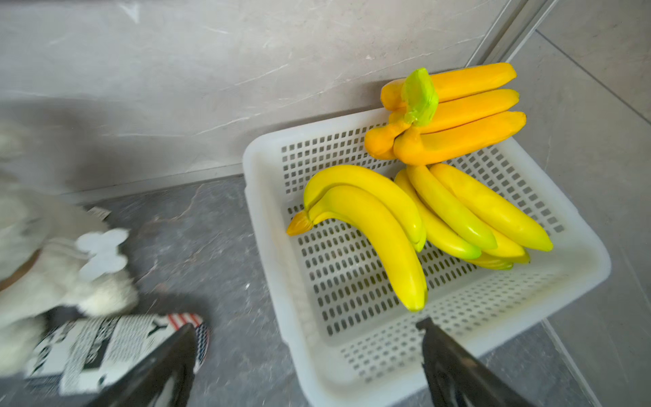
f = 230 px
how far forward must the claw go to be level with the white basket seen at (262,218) Estimated 128 millimetres.
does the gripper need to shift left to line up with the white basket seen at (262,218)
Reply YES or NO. YES
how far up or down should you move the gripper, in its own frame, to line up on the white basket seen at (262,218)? It's 23 millimetres down.
